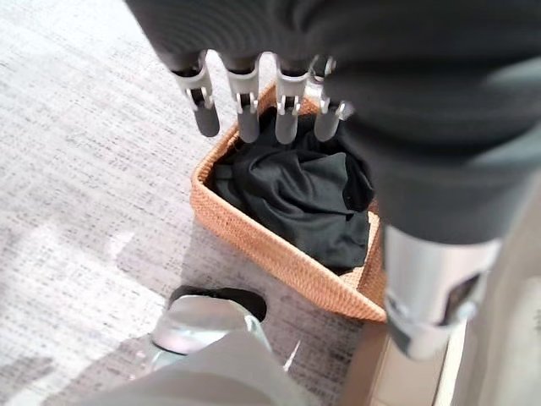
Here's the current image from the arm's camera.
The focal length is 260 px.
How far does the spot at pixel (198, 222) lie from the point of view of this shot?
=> 534 mm
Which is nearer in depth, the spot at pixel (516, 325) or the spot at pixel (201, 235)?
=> The spot at pixel (516, 325)
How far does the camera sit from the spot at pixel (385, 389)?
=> 341 mm
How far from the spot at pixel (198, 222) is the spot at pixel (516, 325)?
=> 518 mm
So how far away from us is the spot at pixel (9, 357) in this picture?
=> 415 mm
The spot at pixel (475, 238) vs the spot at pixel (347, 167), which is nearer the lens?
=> The spot at pixel (475, 238)
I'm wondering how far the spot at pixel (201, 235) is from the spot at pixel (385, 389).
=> 392 mm
